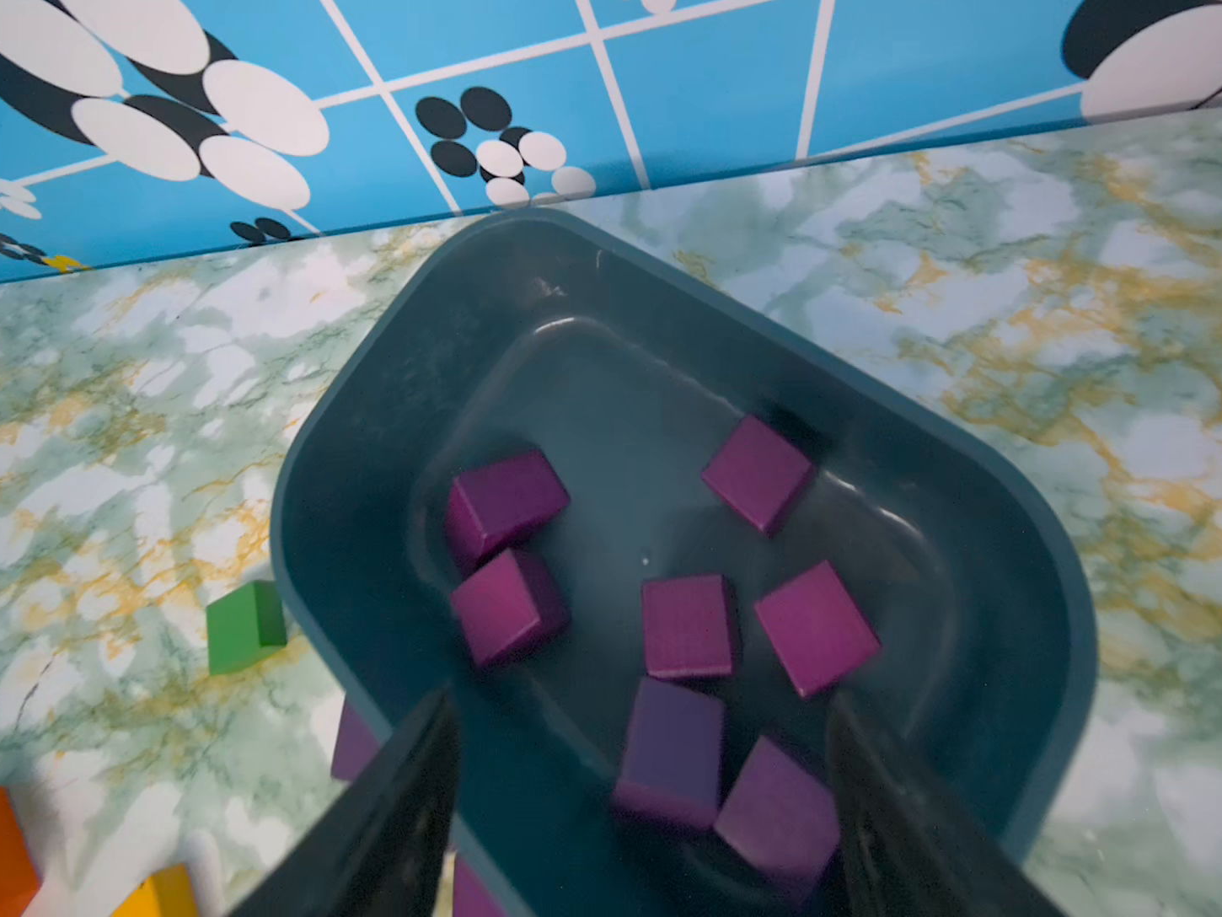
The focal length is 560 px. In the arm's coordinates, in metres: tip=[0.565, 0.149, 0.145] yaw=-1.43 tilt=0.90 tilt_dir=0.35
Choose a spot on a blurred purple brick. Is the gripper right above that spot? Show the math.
Blurred purple brick: pixel (668, 754)
Spot straight below the gripper: (708, 695)
Error right in the picture ≈ -0.013 m
Error up in the picture ≈ -0.016 m
Picture right, in the arm's axes = (cos(yaw), sin(yaw)) = (cos(-1.43), sin(-1.43)) = (0.140, -0.990)
Picture up, in the arm's axes = (-sin(yaw), cos(yaw)) = (0.990, 0.140)
Move = error right × picture right + error up × picture up = -0.013 × (0.140, -0.990) + (-0.016) × (0.990, 0.140) = (-0.018, 0.011) m
New position = tip + move = (0.565, 0.149) + (-0.018, 0.011) = (0.547, 0.160) m
Length of the move = √((-0.018)² + 0.011²) = 0.021 m
Lined up (within 0.02 m)? 0.021 ≥ 0.02, so no
